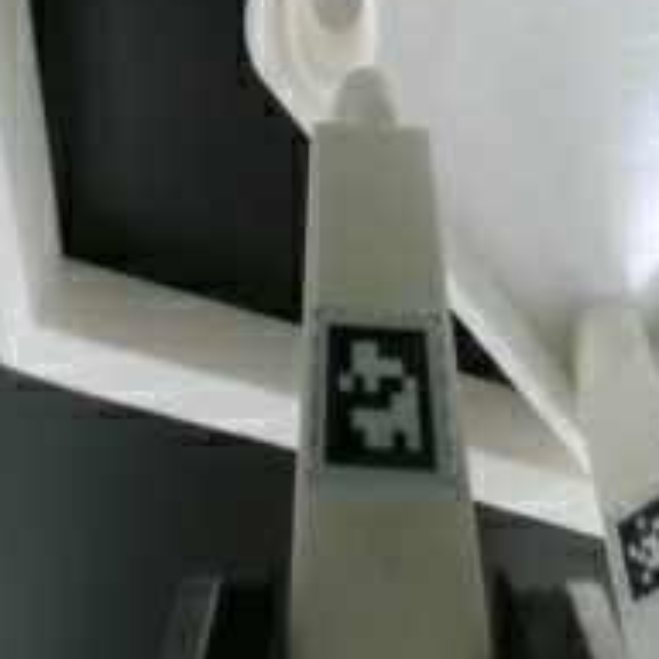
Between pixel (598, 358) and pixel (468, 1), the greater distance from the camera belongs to pixel (598, 358).
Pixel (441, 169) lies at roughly 23.9 cm from the camera.
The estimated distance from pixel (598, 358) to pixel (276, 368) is 15.2 cm.
